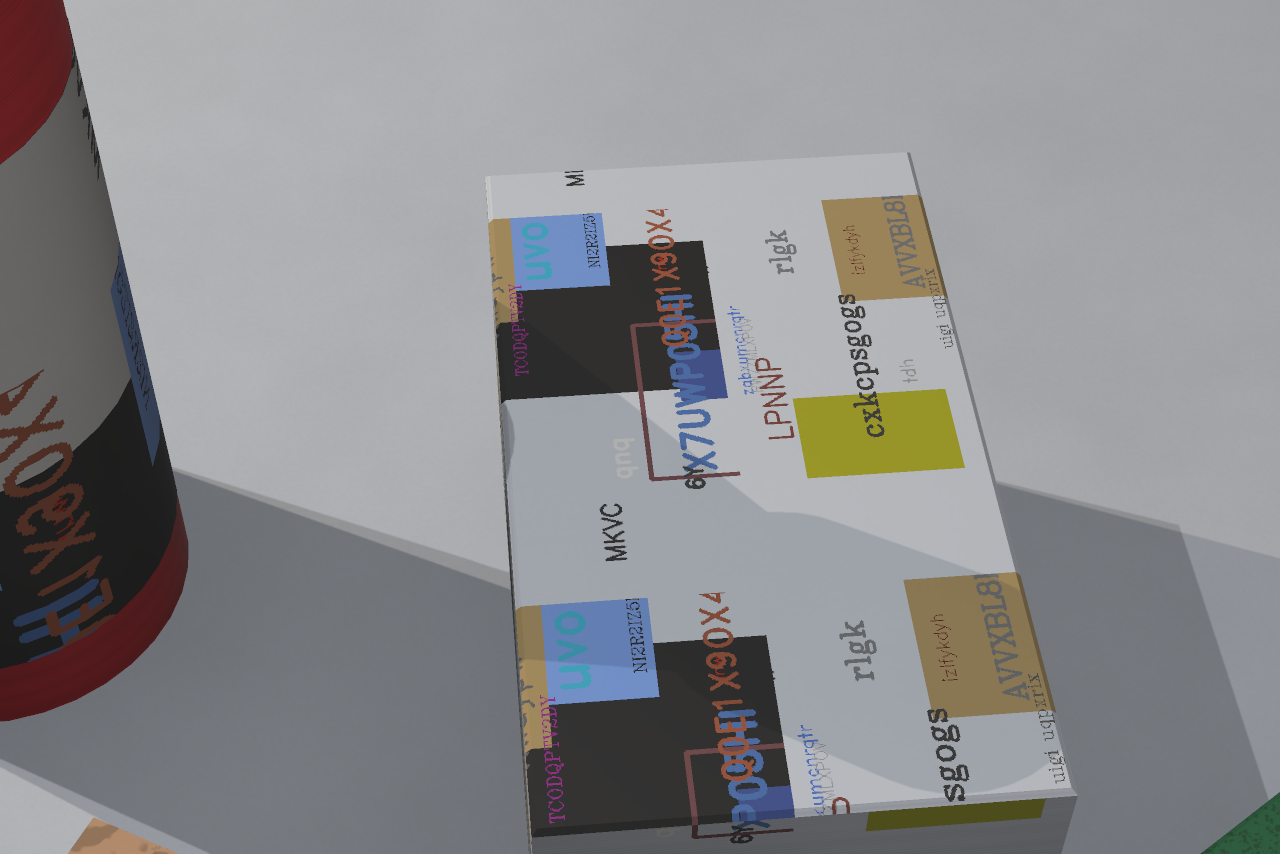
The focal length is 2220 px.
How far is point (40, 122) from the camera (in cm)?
31.0
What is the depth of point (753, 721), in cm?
29.3
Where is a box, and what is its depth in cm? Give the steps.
Position in the image: (757, 523)
Endpoints: (507, 530), (1000, 501)
Size in the image = sqrt((1000 - 507)^2 + (530 - 501)^2) = 494 px
Actual size: about 7.1 cm
Distance from the camera = focal length * actual size / size in the image = 2220 * 7.1 / 494 = 31.9 cm
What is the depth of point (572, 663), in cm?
29.9
